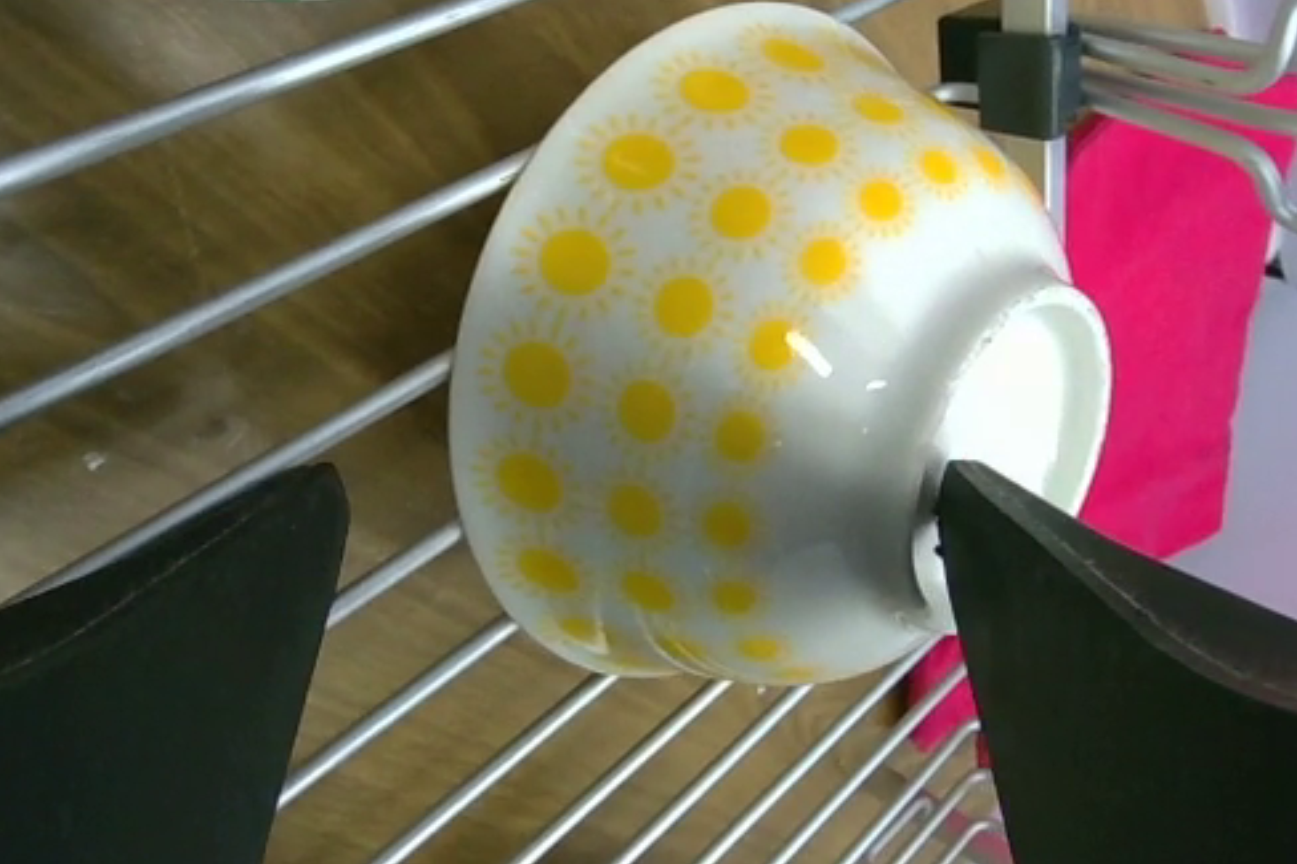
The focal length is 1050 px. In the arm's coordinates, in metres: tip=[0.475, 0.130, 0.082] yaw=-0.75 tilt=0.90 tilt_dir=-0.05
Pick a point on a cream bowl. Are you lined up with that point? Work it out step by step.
Cream bowl: at (772, 291)
Where the gripper would land if lowered vertically: (634, 486)
Error right in the picture ≈ 0.006 m
Error up in the picture ≈ 0.032 m
Picture right, in the arm's axes = (cos(yaw), sin(yaw)) = (cos(-0.75), sin(-0.75)) = (0.732, -0.682)
Picture up, in the arm's axes = (-sin(yaw), cos(yaw)) = (0.682, 0.732)
Move = error right × picture right + error up × picture up = 0.006 × (0.732, -0.682) + 0.032 × (0.682, 0.732) = (0.026, 0.019) m
New position = tip + move = (0.475, 0.130) + (0.026, 0.019) = (0.501, 0.149) m
Distance to move = √(0.026² + 0.019²) = 0.032 m
Lined up (within 0.02 m)? 0.032 ≥ 0.02, so no
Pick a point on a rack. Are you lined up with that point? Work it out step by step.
Rack: at (926, 822)
Where the gripper would land if lowered vertically: (634, 486)
Error right in the picture ≈ 0.159 m
Error up in the picture ≈ -0.197 m
Picture right, in the arm's axes = (cos(yaw), sin(yaw)) = (cos(-0.75), sin(-0.75)) = (0.732, -0.682)
Picture up, in the arm's axes = (-sin(yaw), cos(yaw)) = (0.682, 0.732)
Move = error right × picture right + error up × picture up = 0.159 × (0.732, -0.682) + (-0.197) × (0.682, 0.732) = (-0.018, -0.253) m
New position = tip + move = (0.475, 0.130) + (-0.018, -0.253) = (0.457, -0.123) m
Distance to move = √((-0.018)² + (-0.253)²) = 0.254 m
Lined up (within 0.02 m)? 0.254 ≥ 0.02, so no
